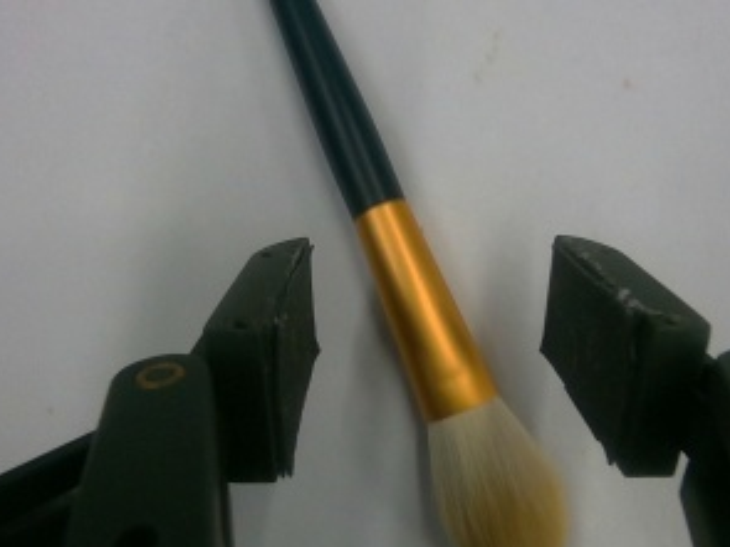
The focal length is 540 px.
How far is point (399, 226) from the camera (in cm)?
11.4
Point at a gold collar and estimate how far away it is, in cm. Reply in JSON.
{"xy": [421, 308], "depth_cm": 11.1}
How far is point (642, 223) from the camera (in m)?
0.123
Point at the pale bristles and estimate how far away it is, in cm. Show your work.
Pixel: (496, 503)
Edges: (438, 519), (555, 473)
Size in pixels = √((555 − 438)² + (519 − 473)²) = 126 px
Real size ≈ 2.5 cm
Depth = focal length × real size / size in pixels = 540 × 2.5 / 126 = 10.7 cm
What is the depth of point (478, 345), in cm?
12.0
